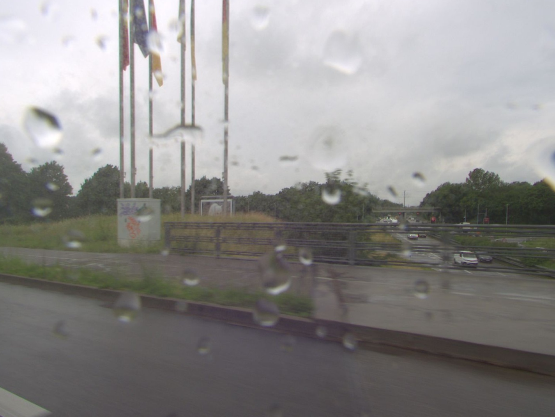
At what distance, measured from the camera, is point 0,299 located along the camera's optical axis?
22.9 ft

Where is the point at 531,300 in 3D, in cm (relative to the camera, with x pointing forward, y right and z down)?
(616, 403, 141)

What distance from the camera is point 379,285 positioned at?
23.9ft

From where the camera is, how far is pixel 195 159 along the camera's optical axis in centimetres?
3314

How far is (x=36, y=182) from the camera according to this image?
7089 centimetres

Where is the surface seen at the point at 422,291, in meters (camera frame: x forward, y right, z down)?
(6.80, 2.56, 1.41)

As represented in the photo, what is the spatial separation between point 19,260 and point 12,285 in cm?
220

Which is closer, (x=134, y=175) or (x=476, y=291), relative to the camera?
(x=476, y=291)

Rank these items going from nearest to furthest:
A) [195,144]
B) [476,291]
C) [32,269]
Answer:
1. [476,291]
2. [32,269]
3. [195,144]

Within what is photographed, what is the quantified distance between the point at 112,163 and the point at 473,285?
269 ft

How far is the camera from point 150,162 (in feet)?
104

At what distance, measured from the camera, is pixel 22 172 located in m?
60.2

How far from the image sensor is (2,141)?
61.5 metres

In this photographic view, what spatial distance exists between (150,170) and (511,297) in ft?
97.4

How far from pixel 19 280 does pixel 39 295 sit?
244 centimetres

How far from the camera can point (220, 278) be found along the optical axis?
8274 millimetres

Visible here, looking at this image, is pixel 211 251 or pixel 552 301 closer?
pixel 552 301

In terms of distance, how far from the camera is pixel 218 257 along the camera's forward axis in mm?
11438

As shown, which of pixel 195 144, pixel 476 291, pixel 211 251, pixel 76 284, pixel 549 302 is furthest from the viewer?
pixel 195 144

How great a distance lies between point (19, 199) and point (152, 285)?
6360 centimetres

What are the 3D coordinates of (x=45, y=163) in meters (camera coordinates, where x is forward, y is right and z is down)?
(69.25, -42.65, -7.87)

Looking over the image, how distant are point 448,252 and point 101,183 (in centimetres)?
7762

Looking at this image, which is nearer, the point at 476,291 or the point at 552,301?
the point at 552,301
